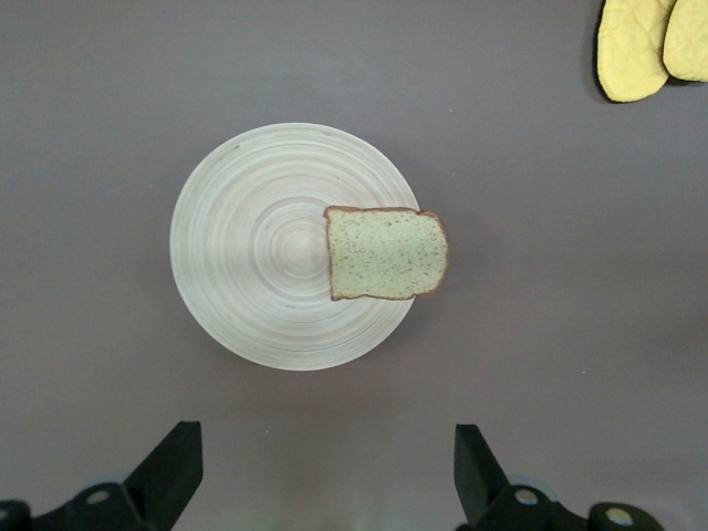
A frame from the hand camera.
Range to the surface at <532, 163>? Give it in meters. ~0.534 m.
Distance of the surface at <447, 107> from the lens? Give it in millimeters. ~513 mm.
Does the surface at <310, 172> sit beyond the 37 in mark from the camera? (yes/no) No.
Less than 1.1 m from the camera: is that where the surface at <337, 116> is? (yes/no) Yes.
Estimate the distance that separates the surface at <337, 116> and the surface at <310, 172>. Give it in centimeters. ~7.5 cm.
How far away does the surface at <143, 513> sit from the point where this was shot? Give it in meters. ~0.109 m.
